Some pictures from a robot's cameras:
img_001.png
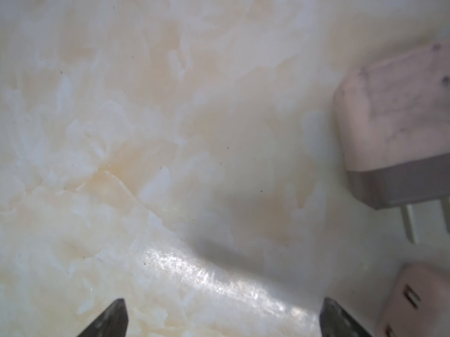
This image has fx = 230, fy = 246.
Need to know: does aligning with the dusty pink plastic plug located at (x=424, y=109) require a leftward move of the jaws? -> No.
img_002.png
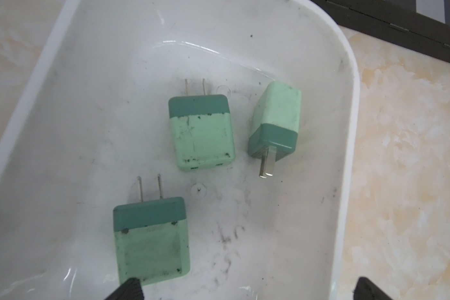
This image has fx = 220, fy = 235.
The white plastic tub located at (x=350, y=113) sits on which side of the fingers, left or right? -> right
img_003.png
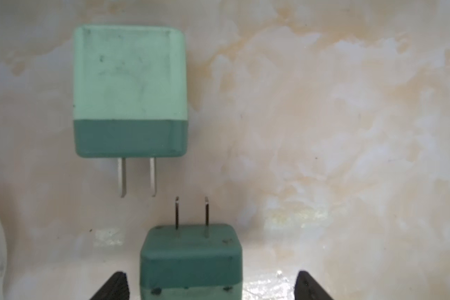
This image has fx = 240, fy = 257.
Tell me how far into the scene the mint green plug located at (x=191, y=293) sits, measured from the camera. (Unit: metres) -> 0.093
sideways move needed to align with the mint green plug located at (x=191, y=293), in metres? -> left by 0.009
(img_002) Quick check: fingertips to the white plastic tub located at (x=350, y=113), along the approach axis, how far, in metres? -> 0.070
